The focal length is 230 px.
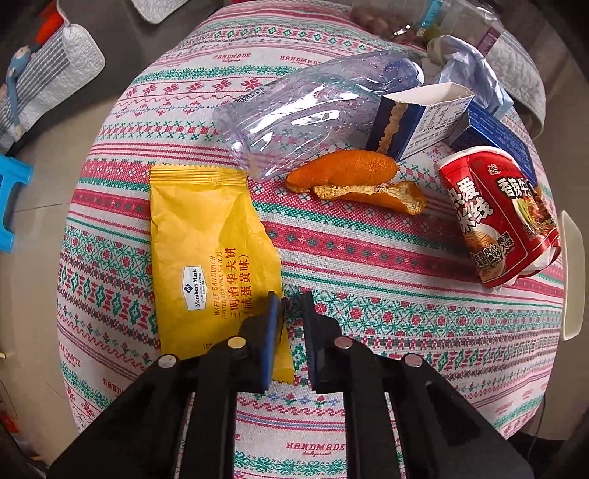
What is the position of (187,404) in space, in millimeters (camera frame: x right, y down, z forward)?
(-36, 56, 58)

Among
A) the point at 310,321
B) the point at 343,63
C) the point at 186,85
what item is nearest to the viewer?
the point at 310,321

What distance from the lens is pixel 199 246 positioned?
112 millimetres

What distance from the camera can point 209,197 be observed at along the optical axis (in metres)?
0.114

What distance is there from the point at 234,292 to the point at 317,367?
6.2cm

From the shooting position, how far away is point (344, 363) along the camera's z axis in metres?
0.069

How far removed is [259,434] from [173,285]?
0.108m

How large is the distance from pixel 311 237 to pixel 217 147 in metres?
0.091

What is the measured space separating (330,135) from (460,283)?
14.0cm

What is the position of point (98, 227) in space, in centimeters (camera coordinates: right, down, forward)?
(-14.5, -1.3, 12.7)

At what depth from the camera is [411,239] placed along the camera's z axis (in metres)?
0.137

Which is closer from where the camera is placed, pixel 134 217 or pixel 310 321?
pixel 310 321

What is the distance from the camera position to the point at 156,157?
14.1 cm

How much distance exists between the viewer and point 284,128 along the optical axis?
0.363ft

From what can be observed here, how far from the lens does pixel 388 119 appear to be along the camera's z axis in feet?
0.365

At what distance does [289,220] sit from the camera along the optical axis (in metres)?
0.134

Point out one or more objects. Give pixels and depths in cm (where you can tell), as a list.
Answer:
- orange peel (353, 181): 13.4 cm
- counter (387, 280): 13.1 cm
- crushed clear bottle (309, 111)
- yellow wafer packet (212, 254): 11.4 cm
- red noodle cup (497, 217)

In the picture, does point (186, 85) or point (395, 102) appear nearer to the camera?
point (395, 102)
